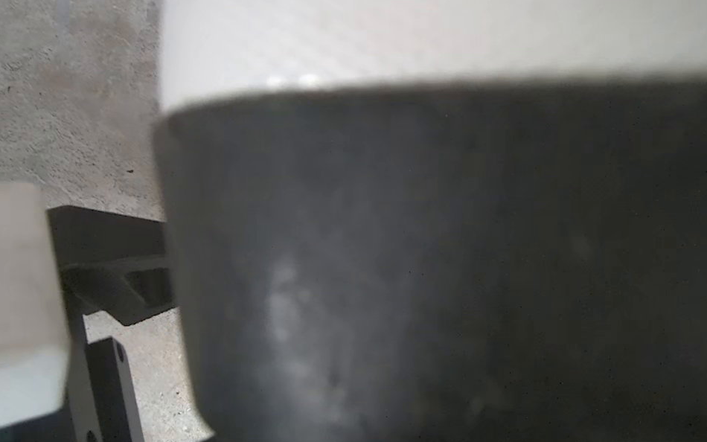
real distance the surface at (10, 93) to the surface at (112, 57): 71 mm.
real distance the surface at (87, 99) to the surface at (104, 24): 42 mm.
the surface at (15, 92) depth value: 320 mm.
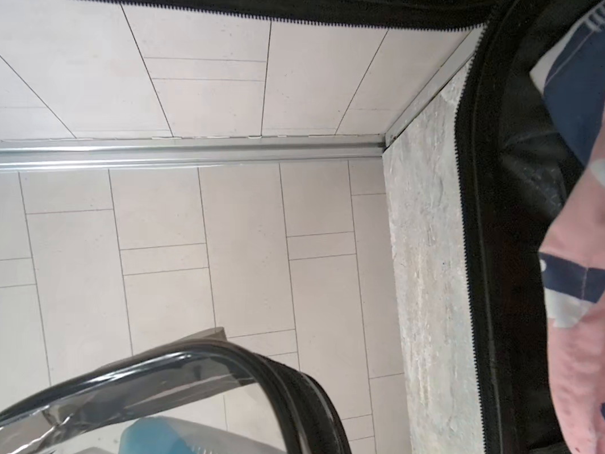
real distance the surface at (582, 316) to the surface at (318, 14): 182 mm.
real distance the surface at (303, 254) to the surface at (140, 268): 272 mm.
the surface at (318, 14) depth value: 214 mm.
